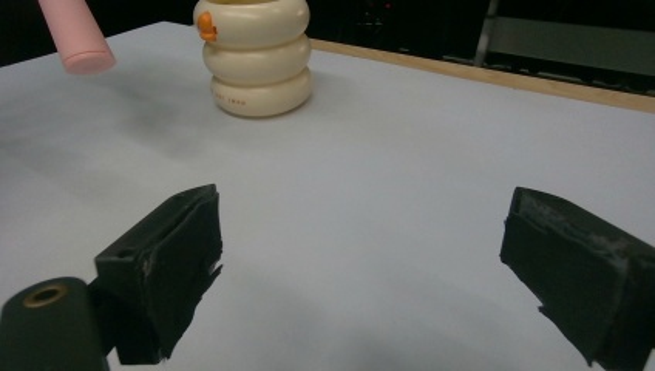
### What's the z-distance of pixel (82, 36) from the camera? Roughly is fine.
217 mm

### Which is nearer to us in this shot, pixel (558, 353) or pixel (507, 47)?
pixel (558, 353)

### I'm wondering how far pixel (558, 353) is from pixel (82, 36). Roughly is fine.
323 mm

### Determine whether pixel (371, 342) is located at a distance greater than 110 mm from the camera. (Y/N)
Y

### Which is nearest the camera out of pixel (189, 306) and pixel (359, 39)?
pixel (189, 306)

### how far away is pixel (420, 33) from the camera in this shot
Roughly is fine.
1693 mm

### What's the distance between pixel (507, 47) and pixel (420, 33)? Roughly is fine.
416 mm

